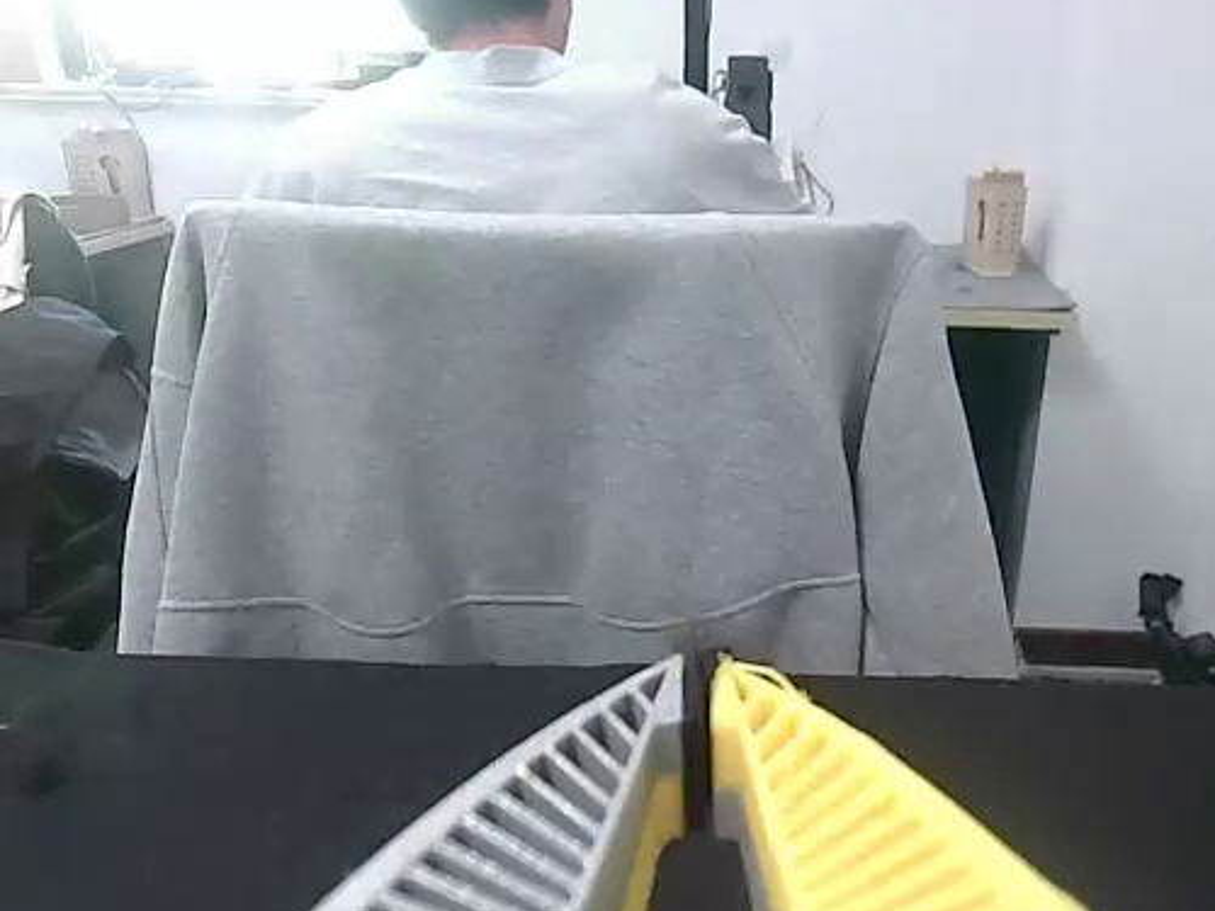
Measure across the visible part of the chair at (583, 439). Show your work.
Physical size ~ 55.1 cm
Edge pixels: (147, 427), (971, 450)
Apparent size = sqrt((971 - 147)**2 + (450 - 427)**2) = 824 px
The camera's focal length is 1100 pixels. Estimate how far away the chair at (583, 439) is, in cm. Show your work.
Depth = focal length * physical size / apparent size = 1100 * 55.1 / 824 = 73.6 cm
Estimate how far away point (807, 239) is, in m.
0.721
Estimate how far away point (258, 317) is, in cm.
68.5
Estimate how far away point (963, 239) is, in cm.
204.1
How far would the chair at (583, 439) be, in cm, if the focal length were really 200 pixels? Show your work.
Depth = focal length * physical size / apparent size = 200 * 55.1 / 824 = 13.4 cm
